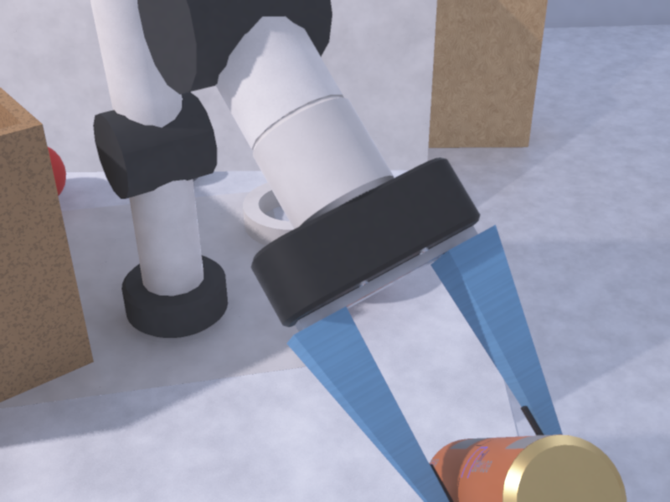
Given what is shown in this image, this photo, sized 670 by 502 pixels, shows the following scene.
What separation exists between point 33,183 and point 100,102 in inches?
29.66

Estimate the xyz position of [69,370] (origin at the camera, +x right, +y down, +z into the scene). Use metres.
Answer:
(-0.221, 0.100, 0.706)

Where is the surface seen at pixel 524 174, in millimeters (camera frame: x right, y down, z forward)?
(664, -268, 2961)

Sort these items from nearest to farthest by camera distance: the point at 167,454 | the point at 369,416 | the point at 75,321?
the point at 369,416
the point at 167,454
the point at 75,321

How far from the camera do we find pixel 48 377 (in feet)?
2.281

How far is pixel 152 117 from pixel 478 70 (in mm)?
2464

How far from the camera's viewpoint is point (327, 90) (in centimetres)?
41.1

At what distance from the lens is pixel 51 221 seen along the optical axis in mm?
634

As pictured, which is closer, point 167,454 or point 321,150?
point 321,150

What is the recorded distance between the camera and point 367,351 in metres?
0.395

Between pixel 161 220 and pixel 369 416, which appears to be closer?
pixel 369 416

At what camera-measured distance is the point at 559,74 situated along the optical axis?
3.730 meters

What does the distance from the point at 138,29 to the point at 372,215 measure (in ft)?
1.021

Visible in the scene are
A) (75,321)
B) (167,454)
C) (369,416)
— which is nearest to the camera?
(369,416)

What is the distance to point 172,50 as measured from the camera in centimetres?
42.4

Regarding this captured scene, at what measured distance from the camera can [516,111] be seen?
10.018 feet

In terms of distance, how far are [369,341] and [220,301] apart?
0.450 ft

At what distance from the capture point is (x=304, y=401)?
0.676 meters

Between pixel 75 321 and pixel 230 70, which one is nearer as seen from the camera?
pixel 230 70

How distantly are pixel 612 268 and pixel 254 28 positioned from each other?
2240mm

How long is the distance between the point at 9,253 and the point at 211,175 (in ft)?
1.292

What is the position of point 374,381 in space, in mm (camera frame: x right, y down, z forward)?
(19, 61, 394)

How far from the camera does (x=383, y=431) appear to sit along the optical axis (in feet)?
1.285
